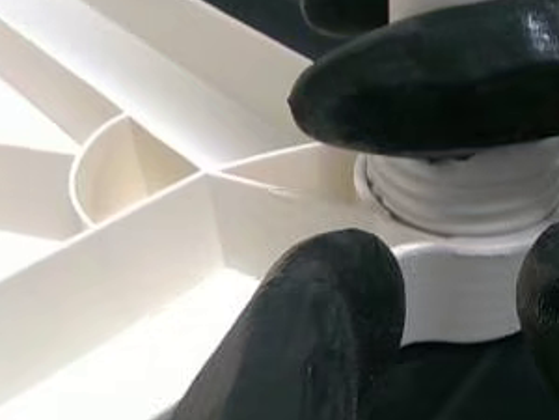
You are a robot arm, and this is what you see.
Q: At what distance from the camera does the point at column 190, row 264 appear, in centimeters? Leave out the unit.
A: 17.3
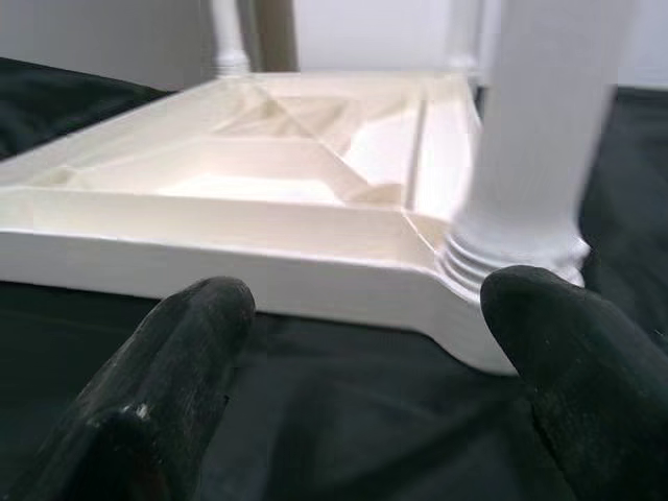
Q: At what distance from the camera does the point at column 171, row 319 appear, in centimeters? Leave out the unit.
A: 7.3
